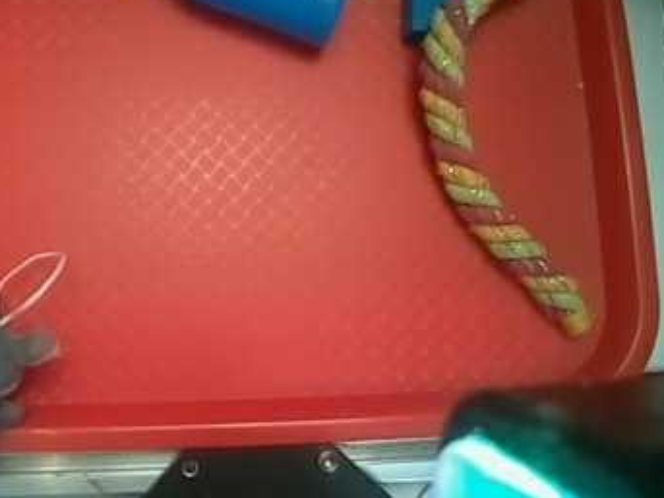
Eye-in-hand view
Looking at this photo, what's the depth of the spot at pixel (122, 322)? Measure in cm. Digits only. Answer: 27.3
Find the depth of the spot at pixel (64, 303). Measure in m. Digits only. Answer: 0.269
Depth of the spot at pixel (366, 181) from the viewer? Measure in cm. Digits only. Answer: 29.9
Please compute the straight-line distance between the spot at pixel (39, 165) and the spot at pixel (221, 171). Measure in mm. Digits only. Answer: 83
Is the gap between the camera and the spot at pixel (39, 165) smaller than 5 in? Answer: nope
